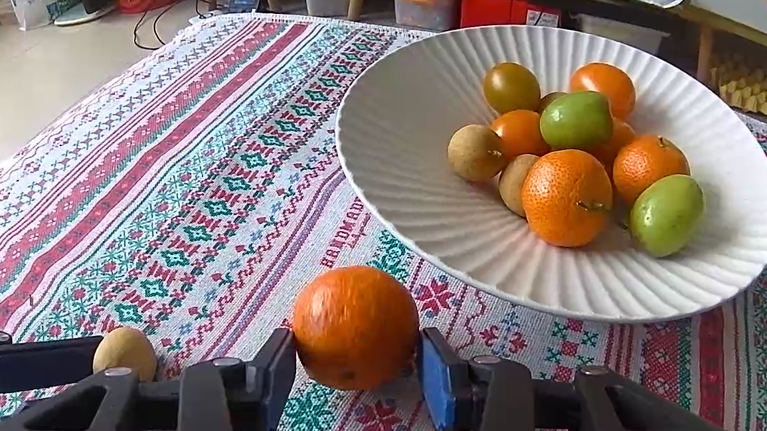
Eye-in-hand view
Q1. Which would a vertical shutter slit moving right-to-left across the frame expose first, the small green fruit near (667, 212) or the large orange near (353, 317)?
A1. The small green fruit

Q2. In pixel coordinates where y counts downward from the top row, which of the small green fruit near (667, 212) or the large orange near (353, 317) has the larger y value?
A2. The large orange

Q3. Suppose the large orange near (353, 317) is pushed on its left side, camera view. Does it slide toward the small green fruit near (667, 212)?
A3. Yes

